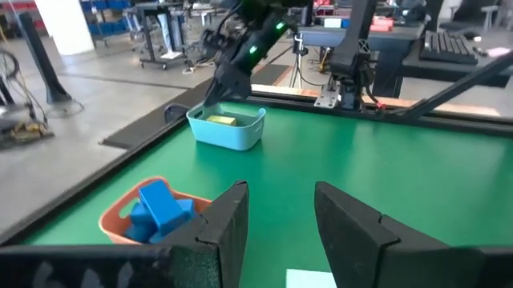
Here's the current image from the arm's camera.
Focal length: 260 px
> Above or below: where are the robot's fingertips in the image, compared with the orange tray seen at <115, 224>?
Above
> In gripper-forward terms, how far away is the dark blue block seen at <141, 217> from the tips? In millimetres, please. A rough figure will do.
169mm
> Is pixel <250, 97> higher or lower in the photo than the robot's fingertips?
Higher
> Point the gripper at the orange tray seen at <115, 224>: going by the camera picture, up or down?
Down
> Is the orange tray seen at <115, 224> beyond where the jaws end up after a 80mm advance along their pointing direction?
Yes
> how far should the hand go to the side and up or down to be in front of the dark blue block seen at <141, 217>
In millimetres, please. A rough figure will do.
Left 154mm; down 133mm
